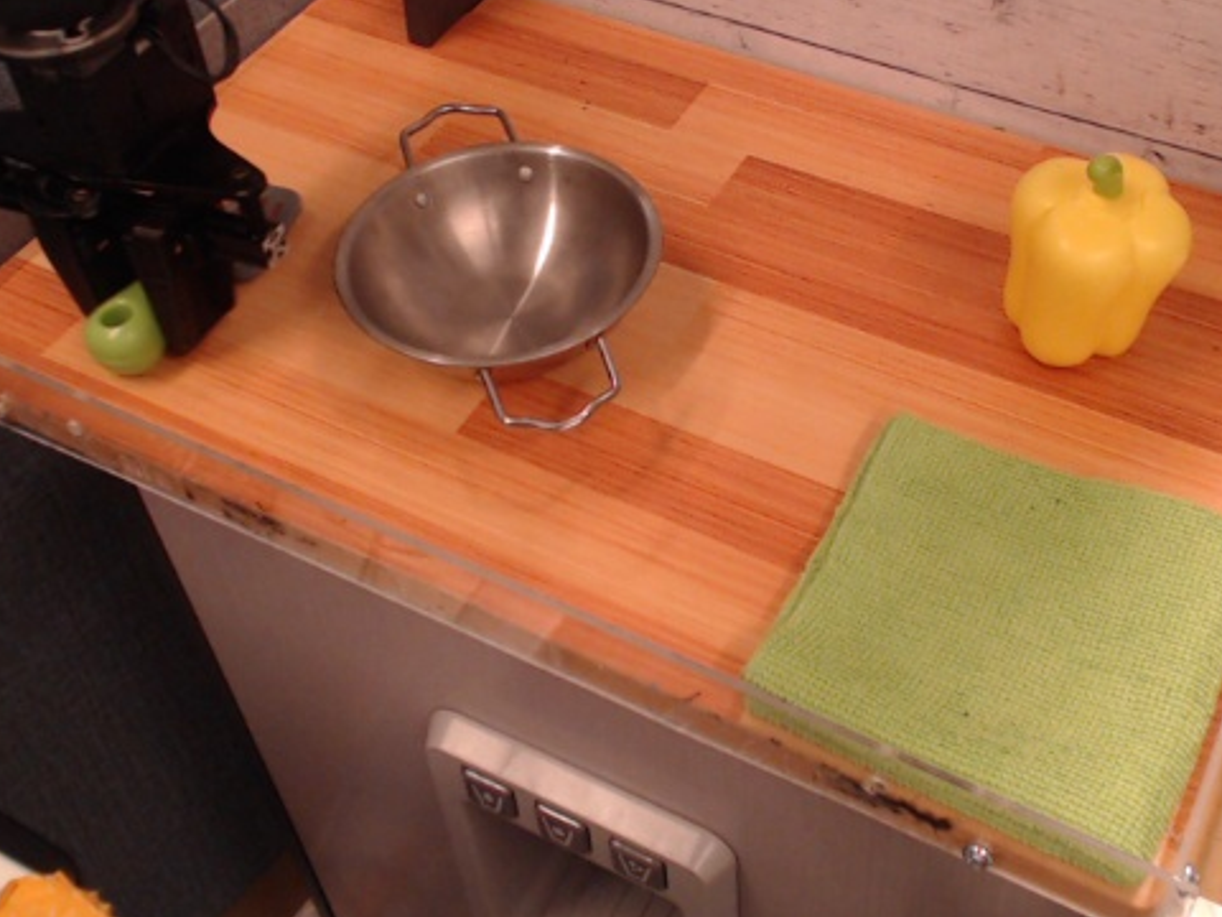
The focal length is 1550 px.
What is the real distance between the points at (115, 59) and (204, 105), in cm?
4.2
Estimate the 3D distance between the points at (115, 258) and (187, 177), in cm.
6.3
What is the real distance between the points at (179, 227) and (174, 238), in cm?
0.3
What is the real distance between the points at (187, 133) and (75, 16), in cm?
5.3
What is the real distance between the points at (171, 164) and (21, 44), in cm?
5.2
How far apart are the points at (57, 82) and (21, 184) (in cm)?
6.1
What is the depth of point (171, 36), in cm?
44.2
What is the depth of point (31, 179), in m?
0.467
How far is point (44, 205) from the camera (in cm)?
45.2
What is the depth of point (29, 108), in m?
0.429
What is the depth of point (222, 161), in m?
0.440
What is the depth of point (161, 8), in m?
0.435
